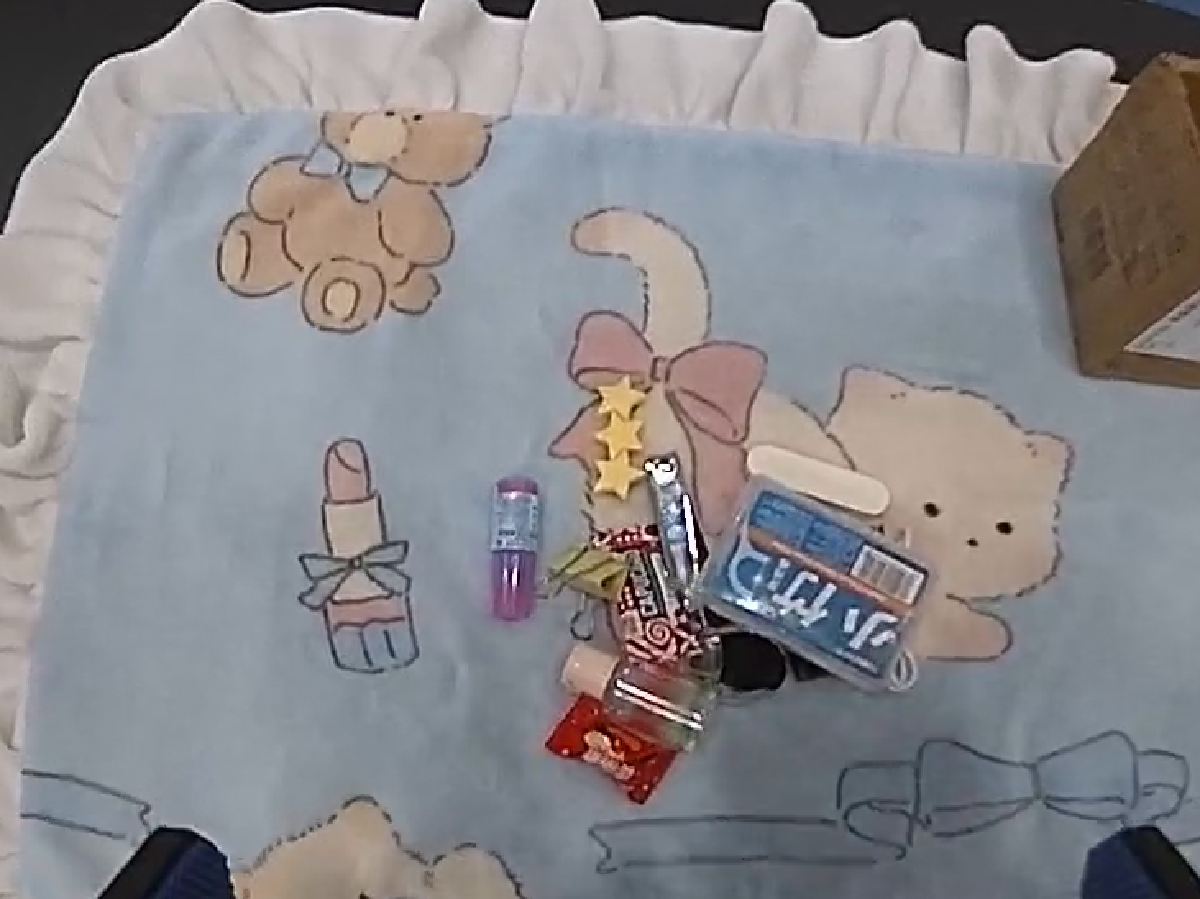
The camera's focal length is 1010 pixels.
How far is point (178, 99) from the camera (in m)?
0.412
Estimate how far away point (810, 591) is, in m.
0.348
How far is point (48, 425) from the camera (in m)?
0.352
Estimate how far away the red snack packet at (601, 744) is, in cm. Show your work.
Real size: about 4.2 cm
Endpoints: (561, 718), (659, 782)
Size in the image = sqrt((659 - 561)^2 + (782 - 718)^2) = 117 px
Distance from the camera = focal length * real size / size in the image = 1010 * 4.2 / 117 = 36.3 cm
